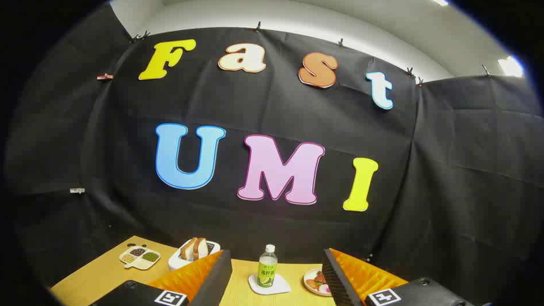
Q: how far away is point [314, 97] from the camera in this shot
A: Roughly 876 mm
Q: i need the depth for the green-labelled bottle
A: Roughly 493 mm
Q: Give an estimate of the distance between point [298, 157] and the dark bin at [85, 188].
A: There isn't a dark bin in this view.
